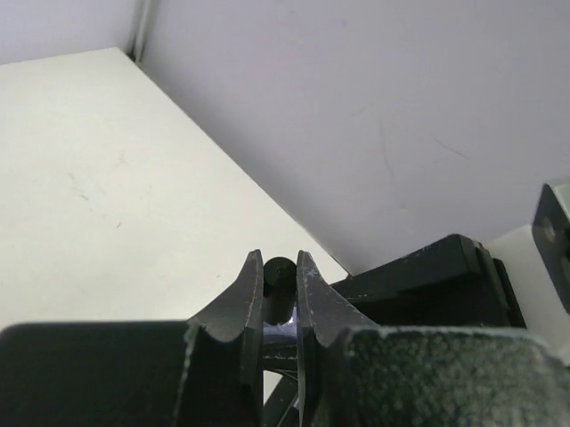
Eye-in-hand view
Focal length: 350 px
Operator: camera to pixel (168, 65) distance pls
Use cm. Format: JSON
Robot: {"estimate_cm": 77.6}
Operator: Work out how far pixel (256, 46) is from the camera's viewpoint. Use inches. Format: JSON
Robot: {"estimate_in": 25.6}
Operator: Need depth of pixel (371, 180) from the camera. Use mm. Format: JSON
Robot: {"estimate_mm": 659}
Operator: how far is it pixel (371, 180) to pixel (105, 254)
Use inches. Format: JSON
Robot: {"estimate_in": 18.4}
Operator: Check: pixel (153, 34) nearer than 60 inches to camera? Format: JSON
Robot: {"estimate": true}
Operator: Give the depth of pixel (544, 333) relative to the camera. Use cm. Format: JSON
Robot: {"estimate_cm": 14.1}
